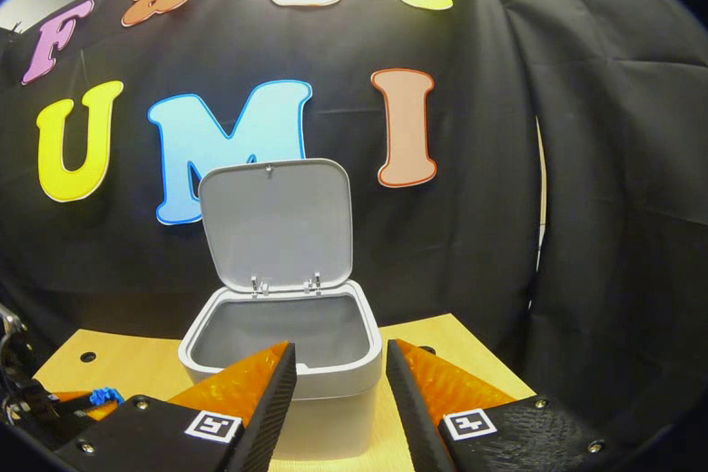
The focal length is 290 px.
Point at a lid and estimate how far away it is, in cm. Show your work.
Position in the image: (275, 202)
Endpoints: (205, 232), (351, 221)
Size in pixels = sqrt((351 - 205)^2 + (232 - 221)^2) = 146 px
Real size ≈ 18.3 cm
Distance = focal length * real size / size in pixels = 290 * 18.3 / 146 = 36.3 cm
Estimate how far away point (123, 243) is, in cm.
51.3
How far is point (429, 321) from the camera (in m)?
0.71
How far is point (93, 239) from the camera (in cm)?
49.3
